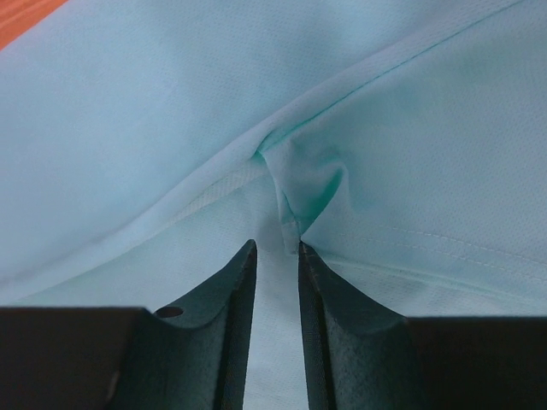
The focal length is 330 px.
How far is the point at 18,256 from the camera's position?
18.9cm

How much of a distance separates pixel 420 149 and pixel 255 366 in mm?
131

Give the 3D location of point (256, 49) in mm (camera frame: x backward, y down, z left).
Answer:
(-131, -62, 9)

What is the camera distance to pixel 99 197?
16.6 centimetres

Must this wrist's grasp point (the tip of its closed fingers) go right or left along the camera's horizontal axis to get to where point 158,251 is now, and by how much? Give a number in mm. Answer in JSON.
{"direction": "left", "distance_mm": 58}

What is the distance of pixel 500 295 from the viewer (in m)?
0.14

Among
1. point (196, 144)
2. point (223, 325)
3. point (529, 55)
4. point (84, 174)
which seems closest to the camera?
point (223, 325)

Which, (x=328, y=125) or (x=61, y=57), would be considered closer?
(x=328, y=125)

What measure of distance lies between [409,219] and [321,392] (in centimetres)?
8.6

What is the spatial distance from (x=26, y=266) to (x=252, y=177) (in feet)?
0.49

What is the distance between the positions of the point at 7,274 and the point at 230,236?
0.15 metres

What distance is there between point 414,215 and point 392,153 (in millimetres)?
27

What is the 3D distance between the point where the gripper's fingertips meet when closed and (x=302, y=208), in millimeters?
24

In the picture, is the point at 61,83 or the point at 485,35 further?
the point at 61,83

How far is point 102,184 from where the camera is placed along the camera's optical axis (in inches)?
6.46

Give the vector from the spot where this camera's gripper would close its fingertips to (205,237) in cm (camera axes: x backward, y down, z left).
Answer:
(-0.6, -0.7, 3.3)

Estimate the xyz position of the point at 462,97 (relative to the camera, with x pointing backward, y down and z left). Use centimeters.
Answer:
(-12.0, -4.0, -6.7)

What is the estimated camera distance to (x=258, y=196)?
0.14 metres

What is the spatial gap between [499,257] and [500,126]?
5.1 centimetres

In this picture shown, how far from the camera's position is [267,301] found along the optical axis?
0.522 ft

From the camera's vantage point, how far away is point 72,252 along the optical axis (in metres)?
0.18

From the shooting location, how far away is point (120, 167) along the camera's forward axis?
0.16 metres

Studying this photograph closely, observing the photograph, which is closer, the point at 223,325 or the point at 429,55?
the point at 223,325

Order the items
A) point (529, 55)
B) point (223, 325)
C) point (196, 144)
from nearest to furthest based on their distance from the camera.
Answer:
point (223, 325) < point (529, 55) < point (196, 144)

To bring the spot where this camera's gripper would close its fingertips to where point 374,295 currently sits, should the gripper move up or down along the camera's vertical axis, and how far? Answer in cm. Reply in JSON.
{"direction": "down", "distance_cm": 1.9}

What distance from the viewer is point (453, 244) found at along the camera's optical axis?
0.436 ft

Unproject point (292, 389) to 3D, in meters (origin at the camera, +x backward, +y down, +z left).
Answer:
(-0.169, 0.093, -0.007)
